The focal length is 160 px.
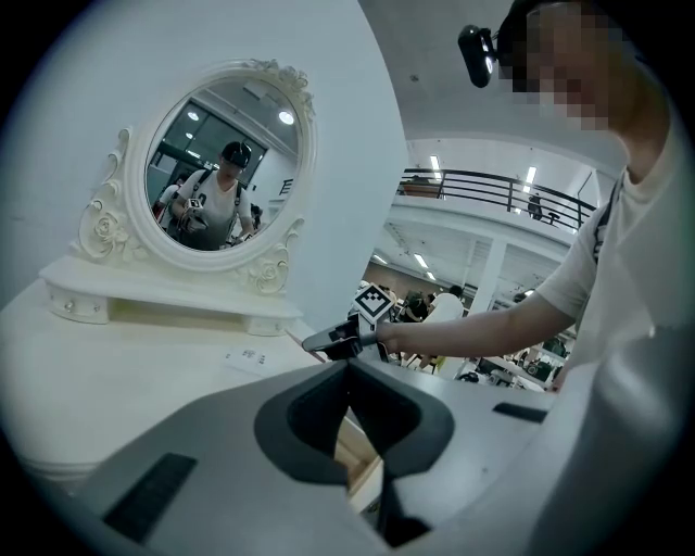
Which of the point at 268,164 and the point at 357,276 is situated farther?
the point at 357,276

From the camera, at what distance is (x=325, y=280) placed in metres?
0.81

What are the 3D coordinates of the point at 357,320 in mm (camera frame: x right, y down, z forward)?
(23, 78, 294)

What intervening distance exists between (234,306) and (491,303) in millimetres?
2830

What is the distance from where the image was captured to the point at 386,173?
2.931 feet

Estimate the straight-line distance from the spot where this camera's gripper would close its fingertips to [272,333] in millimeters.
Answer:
478

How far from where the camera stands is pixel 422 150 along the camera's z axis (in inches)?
152.35

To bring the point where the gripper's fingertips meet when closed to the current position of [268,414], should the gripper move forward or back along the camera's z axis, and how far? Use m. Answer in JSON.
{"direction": "back", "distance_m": 0.062}

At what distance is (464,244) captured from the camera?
291.4 centimetres

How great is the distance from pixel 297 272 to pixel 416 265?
4.58 meters

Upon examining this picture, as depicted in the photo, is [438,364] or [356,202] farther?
[438,364]

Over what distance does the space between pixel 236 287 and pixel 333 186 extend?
1.793 ft

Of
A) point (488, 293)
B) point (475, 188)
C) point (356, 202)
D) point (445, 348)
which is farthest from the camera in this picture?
point (475, 188)

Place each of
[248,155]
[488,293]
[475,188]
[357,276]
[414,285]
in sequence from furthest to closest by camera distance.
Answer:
[414,285] → [475,188] → [488,293] → [357,276] → [248,155]

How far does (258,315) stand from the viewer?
0.44 meters

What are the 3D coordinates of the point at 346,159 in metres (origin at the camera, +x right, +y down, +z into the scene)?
(0.007, -0.529, 0.633)

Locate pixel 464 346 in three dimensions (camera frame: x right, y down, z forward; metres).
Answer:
(0.233, 0.135, 0.268)

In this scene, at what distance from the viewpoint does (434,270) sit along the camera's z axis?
15.579 ft

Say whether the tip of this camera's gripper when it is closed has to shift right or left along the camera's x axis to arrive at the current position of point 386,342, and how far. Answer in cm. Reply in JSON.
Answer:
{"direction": "right", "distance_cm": 6.9}

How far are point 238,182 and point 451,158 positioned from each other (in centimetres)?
550.7

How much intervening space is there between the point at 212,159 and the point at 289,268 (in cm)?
44.5

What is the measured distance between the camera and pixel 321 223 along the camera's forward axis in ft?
2.19

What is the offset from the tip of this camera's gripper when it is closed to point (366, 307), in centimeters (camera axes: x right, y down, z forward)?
(3.1, 0.1, 19.0)

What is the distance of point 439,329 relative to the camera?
29.2 centimetres

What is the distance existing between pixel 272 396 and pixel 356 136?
0.91 meters

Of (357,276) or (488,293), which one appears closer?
(357,276)

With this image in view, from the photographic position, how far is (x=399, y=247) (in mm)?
4269
